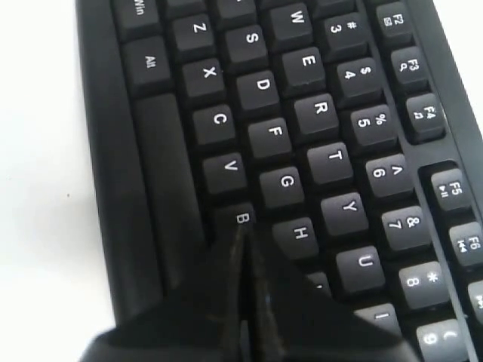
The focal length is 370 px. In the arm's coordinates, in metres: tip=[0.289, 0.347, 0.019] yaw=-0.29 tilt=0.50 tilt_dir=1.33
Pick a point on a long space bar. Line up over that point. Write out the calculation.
Long space bar: at (170, 185)
Spot straight below the gripper: (245, 266)
Offset right in the picture ≈ -0.028 m
Offset up in the picture ≈ 0.028 m
Picture right, in the arm's axes = (cos(yaw), sin(yaw)) = (cos(-0.29), sin(-0.29)) = (0.958, -0.286)
Picture up, in the arm's axes = (-sin(yaw), cos(yaw)) = (0.286, 0.958)
Move = offset right × picture right + offset up × picture up = -0.028 × (0.958, -0.286) + 0.028 × (0.286, 0.958) = (-0.019, 0.035) m
Goal = tip + move = (0.289, 0.347) + (-0.019, 0.035) = (0.270, 0.382) m
Length of the move = √((-0.019)² + 0.035²) = 0.040 m
Lined up to begin with (within 0.02 m)? 0.040 ≥ 0.02, so no
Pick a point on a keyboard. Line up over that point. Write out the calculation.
Keyboard: at (314, 120)
Spot straight below the gripper: (245, 266)
Offset right in the picture ≈ 0.025 m
Offset up in the picture ≈ 0.053 m
Picture right, in the arm's axes = (cos(yaw), sin(yaw)) = (cos(-0.29), sin(-0.29)) = (0.958, -0.286)
Picture up, in the arm's axes = (-sin(yaw), cos(yaw)) = (0.286, 0.958)
Move = offset right × picture right + offset up × picture up = 0.025 × (0.958, -0.286) + 0.053 × (0.286, 0.958) = (0.039, 0.044) m
Goal = tip + move = (0.289, 0.347) + (0.039, 0.044) = (0.328, 0.391) m
Length of the move = √(0.039² + 0.044²) = 0.059 m
Lined up to begin with (within 0.02 m)? 0.059 ≥ 0.02, so no
